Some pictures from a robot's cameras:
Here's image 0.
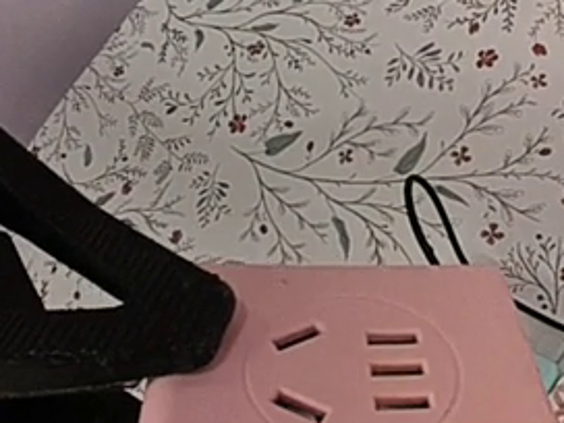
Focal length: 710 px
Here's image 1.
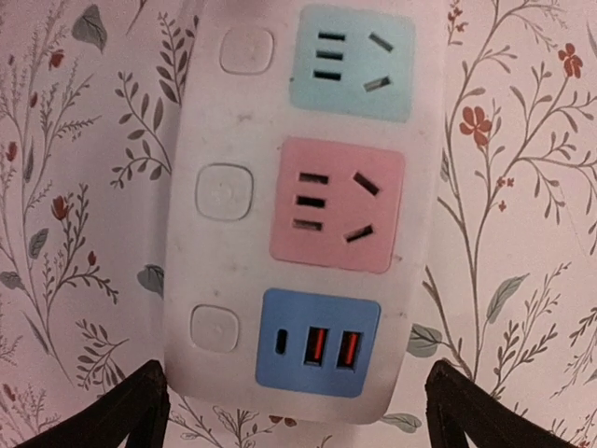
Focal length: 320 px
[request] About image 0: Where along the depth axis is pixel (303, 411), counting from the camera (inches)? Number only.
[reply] 3.7
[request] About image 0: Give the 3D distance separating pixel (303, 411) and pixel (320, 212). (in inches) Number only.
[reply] 16.2
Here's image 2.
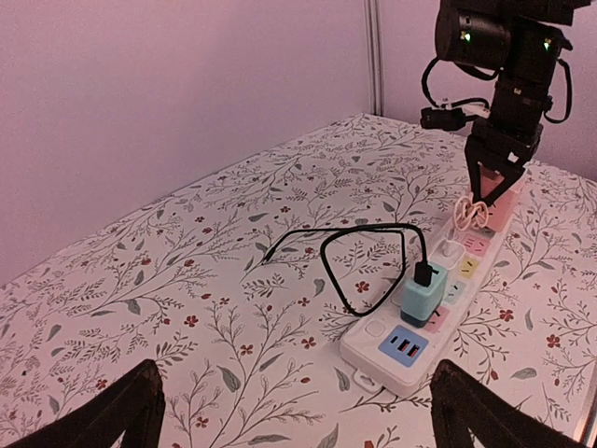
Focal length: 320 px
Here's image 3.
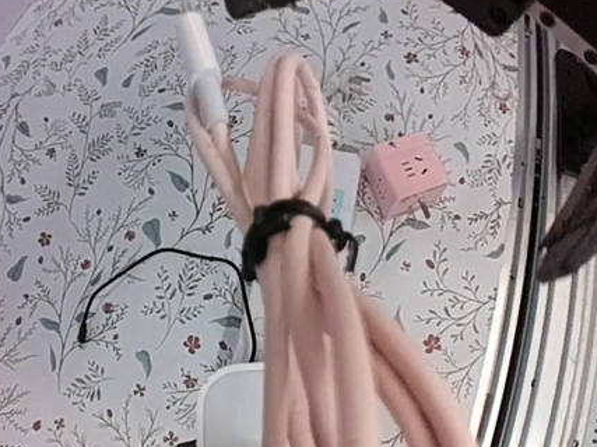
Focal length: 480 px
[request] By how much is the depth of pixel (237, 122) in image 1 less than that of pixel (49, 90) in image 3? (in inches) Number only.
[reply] 17.6
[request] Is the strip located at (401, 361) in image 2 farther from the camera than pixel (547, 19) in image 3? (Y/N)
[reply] Y
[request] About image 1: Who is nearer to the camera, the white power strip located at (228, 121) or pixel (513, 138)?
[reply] white power strip located at (228, 121)
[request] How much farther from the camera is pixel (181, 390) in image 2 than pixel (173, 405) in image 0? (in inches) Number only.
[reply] 6.6
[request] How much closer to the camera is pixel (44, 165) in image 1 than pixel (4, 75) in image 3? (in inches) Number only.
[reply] 16.5
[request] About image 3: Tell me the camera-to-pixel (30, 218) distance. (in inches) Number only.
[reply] 18.5
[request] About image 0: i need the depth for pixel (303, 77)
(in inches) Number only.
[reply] 22.2
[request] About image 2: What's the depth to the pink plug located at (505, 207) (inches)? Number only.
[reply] 11.8
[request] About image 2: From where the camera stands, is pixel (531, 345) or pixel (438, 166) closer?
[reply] pixel (531, 345)
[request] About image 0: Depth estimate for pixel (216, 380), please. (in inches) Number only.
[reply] 3.8
